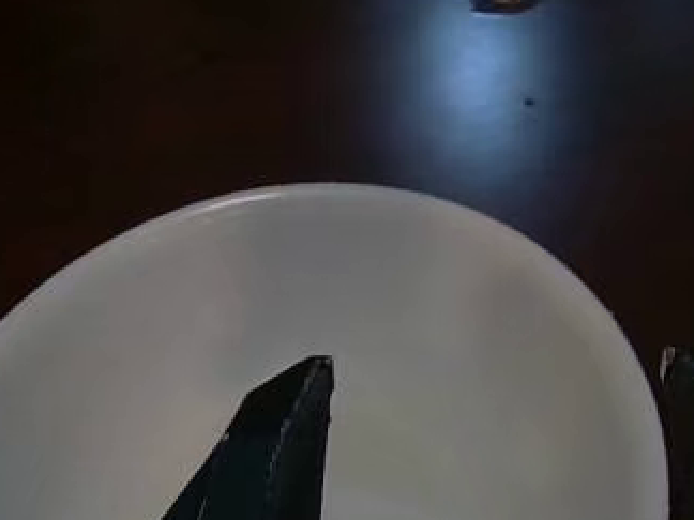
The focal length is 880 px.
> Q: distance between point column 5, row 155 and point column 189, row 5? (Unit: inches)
4.4 inches
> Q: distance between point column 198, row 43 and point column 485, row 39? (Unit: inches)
4.7 inches
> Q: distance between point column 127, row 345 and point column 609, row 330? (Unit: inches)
4.5 inches
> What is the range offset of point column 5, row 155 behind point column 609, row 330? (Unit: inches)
6.6 inches
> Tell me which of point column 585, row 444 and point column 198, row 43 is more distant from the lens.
point column 198, row 43
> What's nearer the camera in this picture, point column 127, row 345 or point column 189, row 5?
point column 127, row 345
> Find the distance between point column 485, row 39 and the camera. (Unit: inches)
14.2 inches
